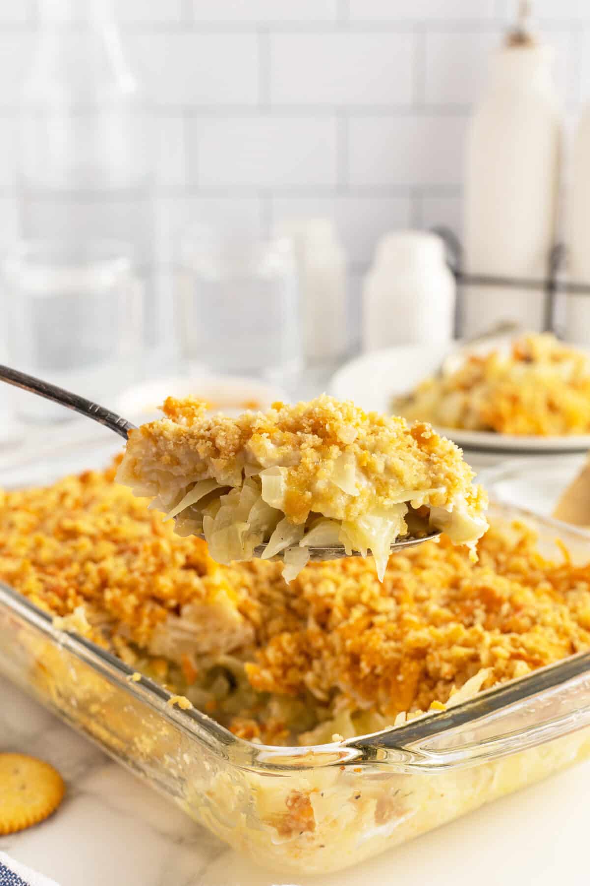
Side to side, the width of the clear drinking glass at column 241, row 306 is about 9.3 cm.
Measured from the camera, the spoonful of casserole at column 303, row 480 is 63.2 cm away.
At full length, the spoonful of casserole at column 303, row 480 measures close to 14.2 cm.
From where the picture was taken, the clear drinking glass at column 241, row 306 is about 119.9 cm away.
